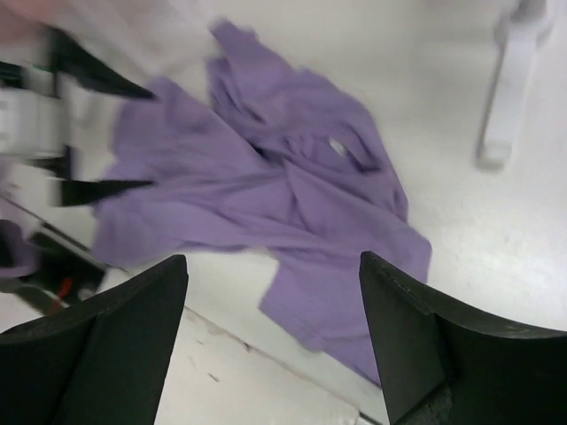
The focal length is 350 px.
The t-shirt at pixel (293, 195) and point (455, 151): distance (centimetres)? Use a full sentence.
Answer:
The vector from the t-shirt at pixel (293, 195) to point (455, 151) has a length of 20.1 cm.
